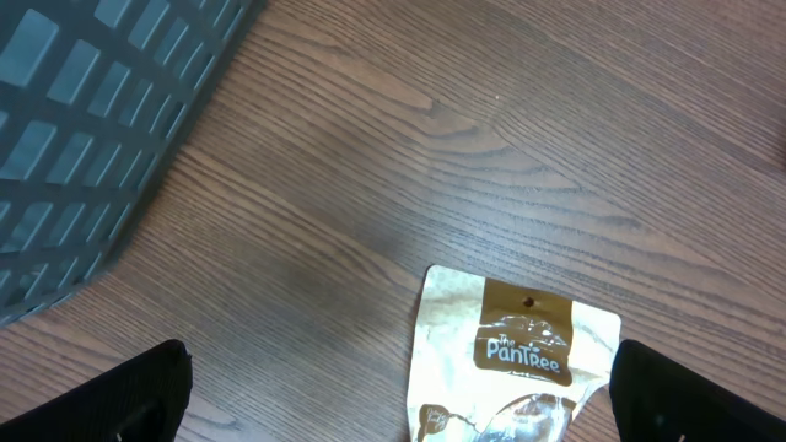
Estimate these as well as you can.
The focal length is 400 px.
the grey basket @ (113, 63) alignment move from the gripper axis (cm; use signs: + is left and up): (+12, +6)
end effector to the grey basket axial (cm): 11
